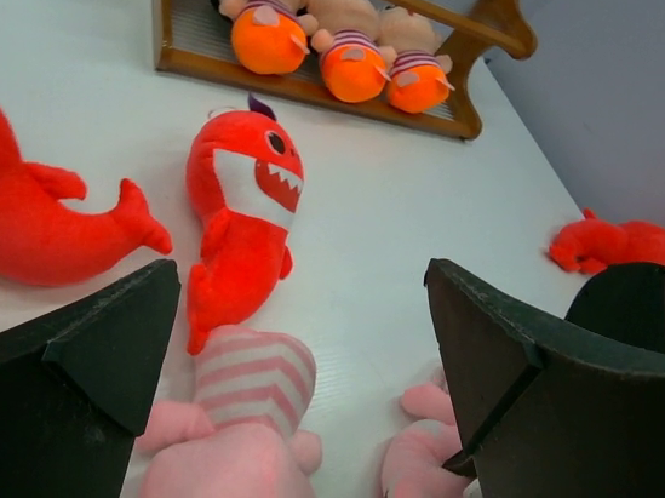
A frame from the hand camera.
With the photo rotated by one half turn, is the orange-footed striped doll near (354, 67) to the right or left of the pink striped toy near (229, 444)?
=> left
Where, right or left, would the pink striped toy be in a top-bottom flipped copy of the picture?
=> left
In the camera's image, would moving the red shark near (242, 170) straight to the left head it toward the orange-footed striped doll?
=> no
If a wipe transition reveals the image starting from the right edge, is the gripper revealed after or before the red shark?
=> before
If the gripper always grabs whichever remaining object is closest to the camera, would it grab the pink striped toy later than the orange-footed striped doll?
=> no
Would a stick that only spans the distance from the camera to the orange-footed striped doll be long enough to touch the red shark from the camera?
=> yes
